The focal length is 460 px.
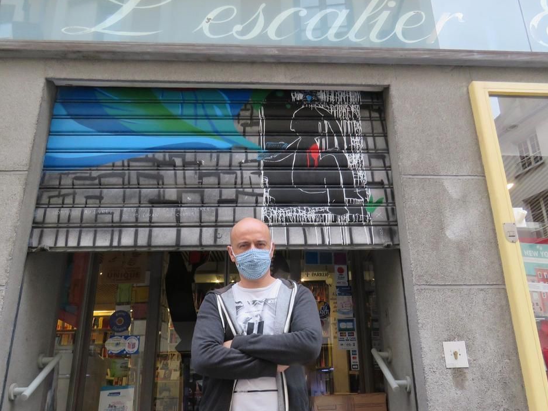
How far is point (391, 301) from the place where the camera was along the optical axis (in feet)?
12.4

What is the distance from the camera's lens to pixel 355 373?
5.06m

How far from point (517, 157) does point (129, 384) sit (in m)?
4.51

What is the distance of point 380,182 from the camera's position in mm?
3789

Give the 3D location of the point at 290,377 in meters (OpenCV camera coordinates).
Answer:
(0.09, 0.89, 2.36)

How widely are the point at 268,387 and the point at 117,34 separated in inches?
124

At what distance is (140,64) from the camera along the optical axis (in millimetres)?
3865

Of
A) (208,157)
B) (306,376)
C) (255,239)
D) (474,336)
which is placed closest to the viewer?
(255,239)

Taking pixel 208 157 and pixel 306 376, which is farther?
pixel 306 376

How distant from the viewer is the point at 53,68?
3.81 m

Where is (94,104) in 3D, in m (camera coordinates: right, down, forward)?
(-1.53, -0.86, 3.94)

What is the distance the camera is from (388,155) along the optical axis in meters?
3.89

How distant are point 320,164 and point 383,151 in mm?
561

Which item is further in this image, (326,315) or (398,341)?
(326,315)

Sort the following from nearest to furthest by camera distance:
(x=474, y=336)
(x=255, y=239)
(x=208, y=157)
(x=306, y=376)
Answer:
(x=255, y=239)
(x=474, y=336)
(x=208, y=157)
(x=306, y=376)

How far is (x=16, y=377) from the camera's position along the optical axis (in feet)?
10.6

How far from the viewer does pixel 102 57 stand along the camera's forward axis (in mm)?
3829

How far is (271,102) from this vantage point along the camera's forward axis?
13.2ft

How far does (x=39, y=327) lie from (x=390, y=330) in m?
2.82

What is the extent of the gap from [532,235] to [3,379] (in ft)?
12.9

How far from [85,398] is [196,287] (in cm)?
166

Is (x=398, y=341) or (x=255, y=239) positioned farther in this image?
(x=398, y=341)

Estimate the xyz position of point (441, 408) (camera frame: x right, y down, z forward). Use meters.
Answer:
(1.10, 1.33, 2.97)
